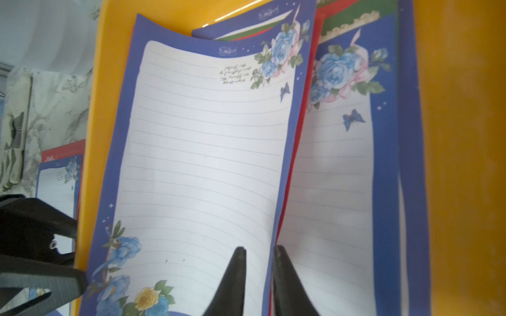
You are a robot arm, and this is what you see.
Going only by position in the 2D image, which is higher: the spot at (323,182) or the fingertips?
In the 2D image, the spot at (323,182) appears higher than the fingertips.

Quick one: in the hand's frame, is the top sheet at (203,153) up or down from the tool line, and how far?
Shift 2.6cm up.

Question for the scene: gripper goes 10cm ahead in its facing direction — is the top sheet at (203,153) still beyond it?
nope

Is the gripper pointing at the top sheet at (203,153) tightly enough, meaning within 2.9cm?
nope

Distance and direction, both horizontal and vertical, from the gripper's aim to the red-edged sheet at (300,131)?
Translate 2.9cm to the right and 5.0cm up.

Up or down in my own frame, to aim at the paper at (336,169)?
Move the hand up.

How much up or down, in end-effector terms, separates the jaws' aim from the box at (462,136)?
The box at (462,136) is 5.8cm up.

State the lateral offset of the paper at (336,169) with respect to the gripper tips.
4.9cm to the right, more or less.

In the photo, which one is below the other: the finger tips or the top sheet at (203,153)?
The finger tips appear below the top sheet at (203,153) in the photo.

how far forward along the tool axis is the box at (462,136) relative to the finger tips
The box at (462,136): 1.8cm.

